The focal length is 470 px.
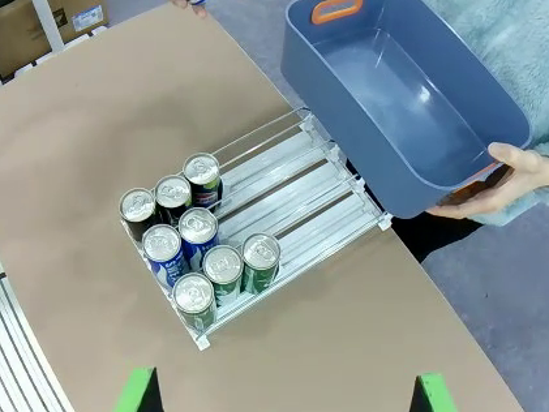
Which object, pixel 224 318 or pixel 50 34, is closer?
pixel 224 318

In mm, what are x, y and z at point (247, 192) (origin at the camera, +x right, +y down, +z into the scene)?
(-46, -23, 787)

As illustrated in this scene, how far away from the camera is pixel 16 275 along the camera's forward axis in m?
0.697

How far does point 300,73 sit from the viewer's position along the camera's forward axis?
1.782 ft

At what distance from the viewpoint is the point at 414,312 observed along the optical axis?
0.726 meters

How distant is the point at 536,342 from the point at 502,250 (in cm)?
41.4

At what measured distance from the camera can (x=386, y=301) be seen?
0.730m

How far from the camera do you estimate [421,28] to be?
0.570 m

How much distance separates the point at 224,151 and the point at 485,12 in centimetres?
48.8

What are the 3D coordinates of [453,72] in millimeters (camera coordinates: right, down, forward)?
(231, -178, 566)

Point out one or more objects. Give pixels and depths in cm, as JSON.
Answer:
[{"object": "dark blue bin", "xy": [410, 95], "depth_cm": 60.4}]

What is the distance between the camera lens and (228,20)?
2143 millimetres

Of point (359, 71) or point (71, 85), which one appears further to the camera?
point (71, 85)

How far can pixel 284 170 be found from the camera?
811mm

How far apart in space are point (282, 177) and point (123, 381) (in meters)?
0.423

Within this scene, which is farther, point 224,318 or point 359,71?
point 224,318

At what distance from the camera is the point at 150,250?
23.14 inches

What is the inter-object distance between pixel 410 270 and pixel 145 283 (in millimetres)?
433
